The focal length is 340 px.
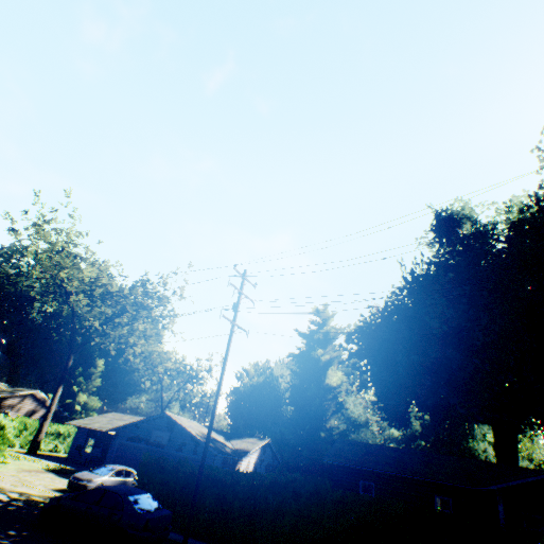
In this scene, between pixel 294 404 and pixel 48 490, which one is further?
pixel 294 404

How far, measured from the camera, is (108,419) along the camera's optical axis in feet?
125

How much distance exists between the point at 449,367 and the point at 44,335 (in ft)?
223

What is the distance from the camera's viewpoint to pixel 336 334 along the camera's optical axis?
47.1 m

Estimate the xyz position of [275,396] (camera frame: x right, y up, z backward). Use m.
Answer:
(0.47, -21.32, -57.22)

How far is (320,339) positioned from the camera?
45467mm

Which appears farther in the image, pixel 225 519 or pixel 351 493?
pixel 225 519

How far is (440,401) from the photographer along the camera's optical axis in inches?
1244

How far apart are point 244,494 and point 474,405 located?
20.3 metres

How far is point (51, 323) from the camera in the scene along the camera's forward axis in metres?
58.3

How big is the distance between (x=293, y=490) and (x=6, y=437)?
21.4 meters

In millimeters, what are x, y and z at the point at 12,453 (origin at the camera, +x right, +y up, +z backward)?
(-24986, -17531, -30976)

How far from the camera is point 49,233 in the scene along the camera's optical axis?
118 ft

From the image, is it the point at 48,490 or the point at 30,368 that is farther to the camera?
the point at 30,368

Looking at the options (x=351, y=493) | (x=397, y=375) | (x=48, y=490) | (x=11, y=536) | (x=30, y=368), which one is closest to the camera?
(x=11, y=536)

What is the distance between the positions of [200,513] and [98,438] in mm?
26738

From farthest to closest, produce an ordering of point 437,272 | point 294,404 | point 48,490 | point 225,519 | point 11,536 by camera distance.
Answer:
point 294,404, point 437,272, point 48,490, point 225,519, point 11,536

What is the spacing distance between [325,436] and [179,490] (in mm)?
27929

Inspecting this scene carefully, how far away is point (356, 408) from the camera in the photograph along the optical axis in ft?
227

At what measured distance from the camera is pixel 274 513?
45.9 ft

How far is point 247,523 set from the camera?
15.2m

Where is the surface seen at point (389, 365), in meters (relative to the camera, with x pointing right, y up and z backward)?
(10.81, -8.73, -31.59)

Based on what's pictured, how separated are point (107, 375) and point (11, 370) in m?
19.9
